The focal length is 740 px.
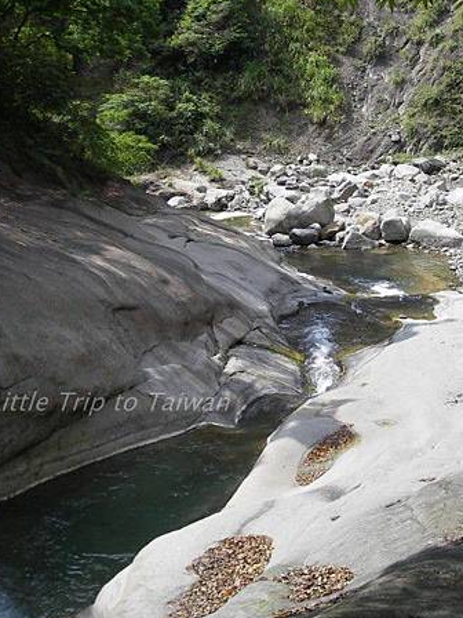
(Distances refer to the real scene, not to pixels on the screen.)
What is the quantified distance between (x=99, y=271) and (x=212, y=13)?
2618cm

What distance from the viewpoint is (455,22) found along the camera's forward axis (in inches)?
1145

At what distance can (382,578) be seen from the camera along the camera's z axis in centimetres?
415

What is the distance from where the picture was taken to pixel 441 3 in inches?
1212

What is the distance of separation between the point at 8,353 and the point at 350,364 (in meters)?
5.44

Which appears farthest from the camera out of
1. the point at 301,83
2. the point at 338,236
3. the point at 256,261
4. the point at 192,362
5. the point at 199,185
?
the point at 301,83

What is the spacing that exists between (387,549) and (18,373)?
444cm

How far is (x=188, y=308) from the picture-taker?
1072 centimetres

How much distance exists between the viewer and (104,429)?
8709mm

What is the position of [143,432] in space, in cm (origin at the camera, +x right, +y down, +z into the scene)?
(-105, 148, 905)

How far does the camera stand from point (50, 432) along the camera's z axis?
26.9 feet

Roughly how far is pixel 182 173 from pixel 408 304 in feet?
53.4

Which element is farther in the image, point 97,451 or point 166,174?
point 166,174

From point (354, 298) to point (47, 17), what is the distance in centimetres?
799

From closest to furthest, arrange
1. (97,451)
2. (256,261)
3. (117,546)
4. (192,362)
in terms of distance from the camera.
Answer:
(117,546)
(97,451)
(192,362)
(256,261)

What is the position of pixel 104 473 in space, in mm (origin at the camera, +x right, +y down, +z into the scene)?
(-1381, 1781, 8212)

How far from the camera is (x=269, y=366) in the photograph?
10861 millimetres

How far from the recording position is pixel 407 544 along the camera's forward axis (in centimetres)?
489

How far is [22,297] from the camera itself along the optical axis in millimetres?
8421

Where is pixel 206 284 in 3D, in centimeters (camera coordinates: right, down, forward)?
(-40, -38, 1165)

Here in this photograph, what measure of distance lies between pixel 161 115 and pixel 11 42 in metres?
17.2

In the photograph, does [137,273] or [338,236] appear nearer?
[137,273]

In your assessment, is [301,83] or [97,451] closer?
[97,451]
